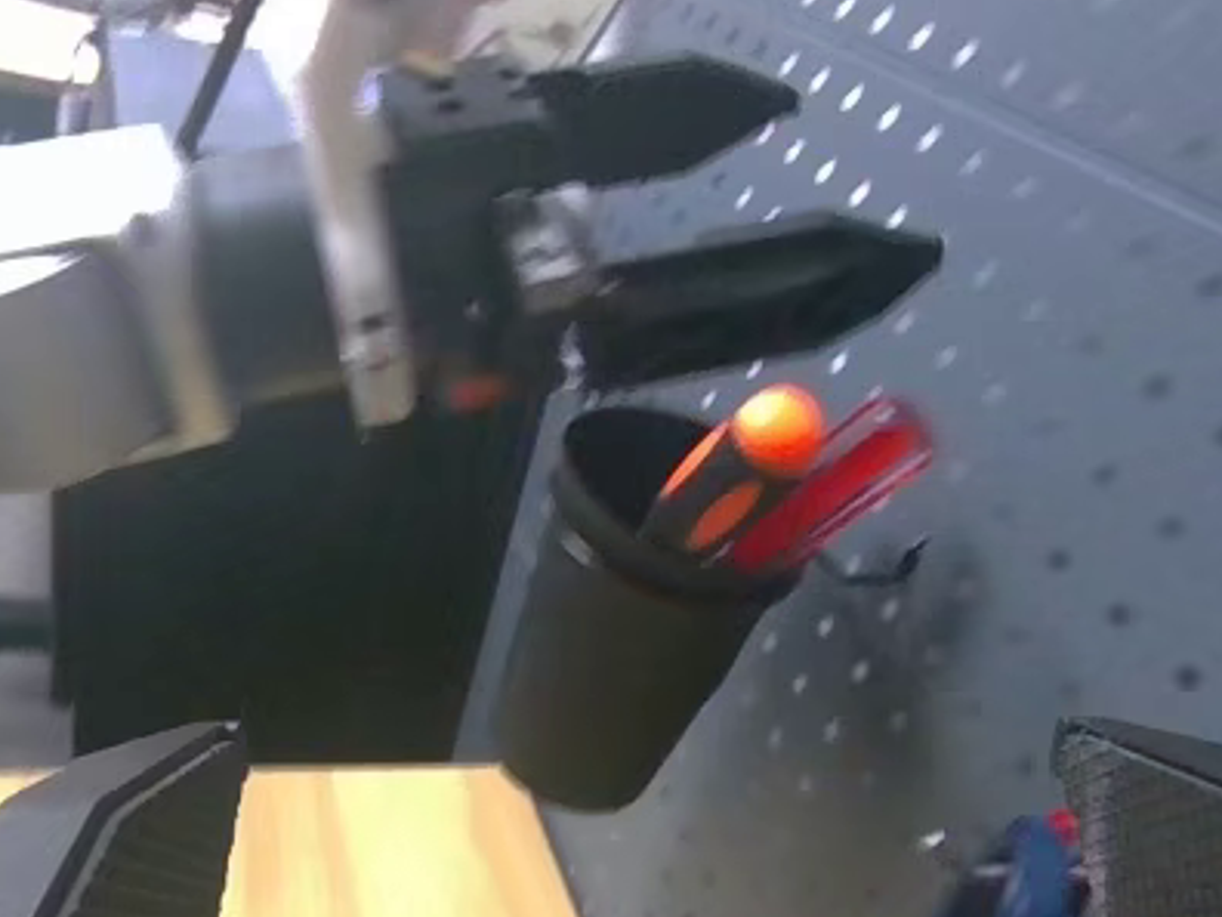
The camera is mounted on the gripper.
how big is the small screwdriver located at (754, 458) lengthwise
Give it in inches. 2.2
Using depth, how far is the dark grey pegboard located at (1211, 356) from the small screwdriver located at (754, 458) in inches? 4.2
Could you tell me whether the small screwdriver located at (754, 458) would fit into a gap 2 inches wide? Yes.
